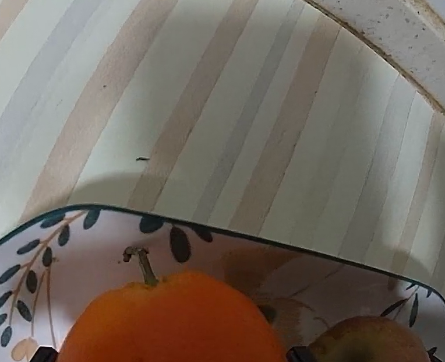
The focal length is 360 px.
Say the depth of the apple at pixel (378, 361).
0.109m
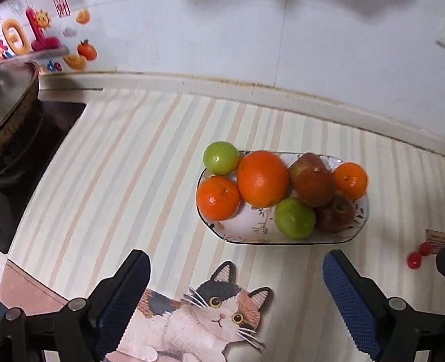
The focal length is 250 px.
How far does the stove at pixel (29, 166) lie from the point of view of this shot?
0.447m
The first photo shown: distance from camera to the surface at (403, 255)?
0.185m
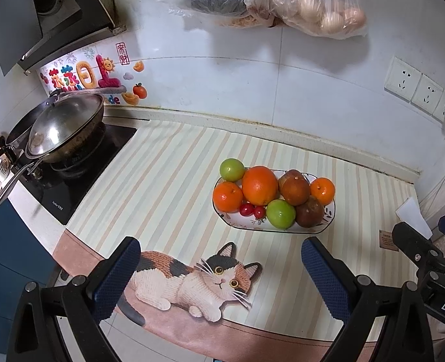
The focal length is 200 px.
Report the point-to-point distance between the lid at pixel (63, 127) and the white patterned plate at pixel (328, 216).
0.711m
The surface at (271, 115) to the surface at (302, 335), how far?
0.527m
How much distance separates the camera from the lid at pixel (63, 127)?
0.403m
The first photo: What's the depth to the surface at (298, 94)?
0.172m
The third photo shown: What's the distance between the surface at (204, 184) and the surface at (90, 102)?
0.440m
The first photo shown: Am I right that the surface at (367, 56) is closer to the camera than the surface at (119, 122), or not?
nope
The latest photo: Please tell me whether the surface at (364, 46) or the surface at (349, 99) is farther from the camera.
the surface at (349, 99)
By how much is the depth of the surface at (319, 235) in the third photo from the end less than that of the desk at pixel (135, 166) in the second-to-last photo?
0.274m
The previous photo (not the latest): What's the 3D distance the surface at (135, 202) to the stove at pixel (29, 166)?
0.307m
